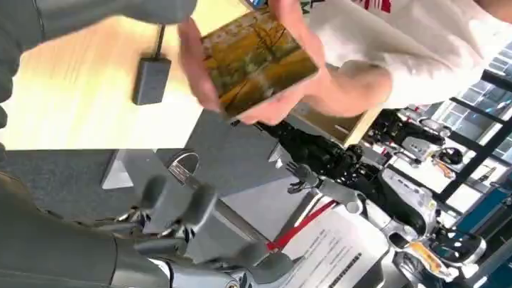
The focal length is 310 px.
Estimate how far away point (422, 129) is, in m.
3.47
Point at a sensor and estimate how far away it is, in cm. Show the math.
Pixel: (150, 80)
Edge pixels: (138, 62), (169, 69)
Size in the image = √((169 - 138)² + (69 - 62)²) = 32 px
Physical size ≈ 4.9 cm
Depth = focal length · physical size / size in the image = 310 · 4.9 / 32 = 47.5 cm
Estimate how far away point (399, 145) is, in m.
3.59
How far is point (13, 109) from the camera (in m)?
0.34
